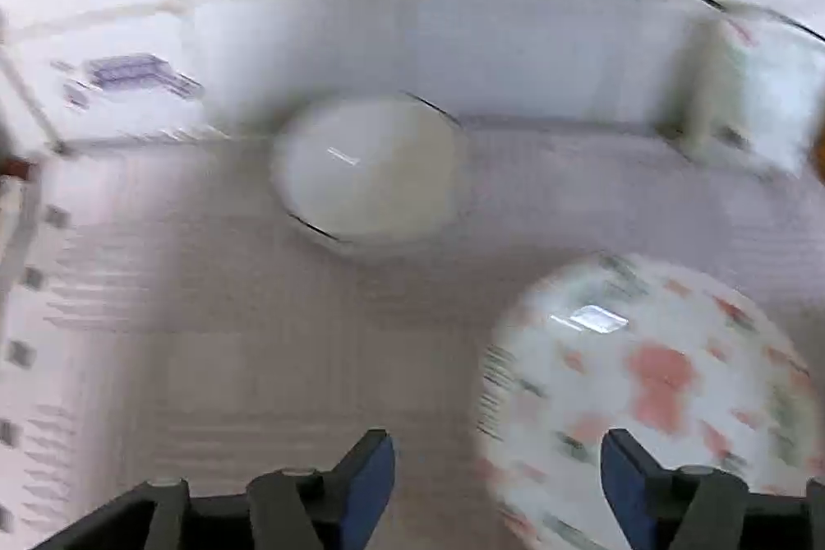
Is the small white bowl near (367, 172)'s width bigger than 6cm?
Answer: Yep.
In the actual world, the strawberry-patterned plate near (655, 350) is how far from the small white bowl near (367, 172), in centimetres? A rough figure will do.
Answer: Around 22cm.
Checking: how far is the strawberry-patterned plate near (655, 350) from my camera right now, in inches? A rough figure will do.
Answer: Around 14in.
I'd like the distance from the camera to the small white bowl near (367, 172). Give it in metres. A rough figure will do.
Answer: Around 0.41m.
